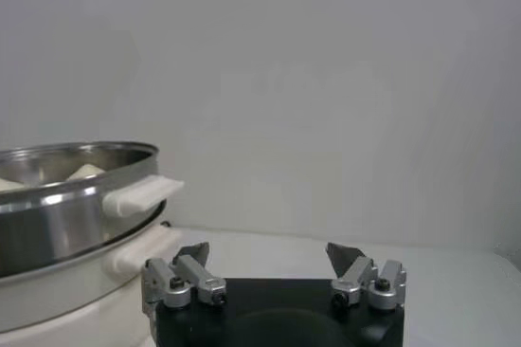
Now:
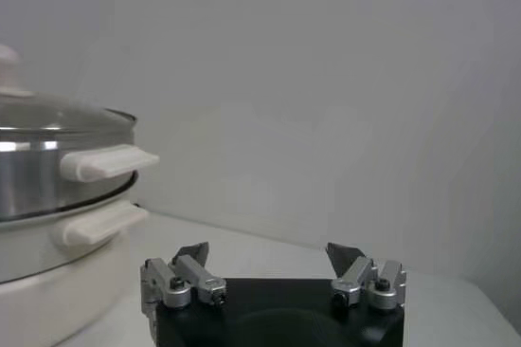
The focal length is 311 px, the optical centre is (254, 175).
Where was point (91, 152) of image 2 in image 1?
[124, 189]
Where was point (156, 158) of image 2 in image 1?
[182, 184]
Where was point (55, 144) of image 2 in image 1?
[94, 189]
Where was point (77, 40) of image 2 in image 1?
[89, 76]
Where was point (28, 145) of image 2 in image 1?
[72, 194]
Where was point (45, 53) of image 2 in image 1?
[63, 93]
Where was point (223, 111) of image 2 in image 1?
[233, 122]
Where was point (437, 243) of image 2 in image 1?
[458, 219]
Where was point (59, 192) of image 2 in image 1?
[103, 228]
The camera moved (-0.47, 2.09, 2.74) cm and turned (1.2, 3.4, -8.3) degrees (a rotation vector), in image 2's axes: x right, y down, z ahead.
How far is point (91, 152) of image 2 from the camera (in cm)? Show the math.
In image 1: (124, 189)
Lens distortion: small
With the camera's turn undone = (124, 189) rotated by (-1.2, -3.4, 8.3) degrees = (101, 175)
Parallax in y = 175 - 152 = 23 px
Pixels from centre = 175 - 175 = 0 px
Depth = (focal length × move down - pixels from centre × move ahead) / parallax = (311 × 2.09 - 0 × 2.74) / 23 = (649.99 - 0) / 23 = 649.99 / 23 = 28.3 cm
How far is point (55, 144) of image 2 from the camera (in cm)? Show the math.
In image 1: (94, 189)
Lens distortion: small
With the camera's turn undone = (94, 189) rotated by (-1.2, -3.4, 8.3) degrees = (69, 171)
Parallax in y = 171 - 144 = 27 px
Pixels from centre = 171 - 175 = -4 px
Depth = (focal length × move down - pixels from centre × move ahead) / parallax = (311 × 2.09 - (-4) × 2.74) / 27 = (649.99 - (-10.96)) / 27 = 660.95 / 27 = 24.5 cm
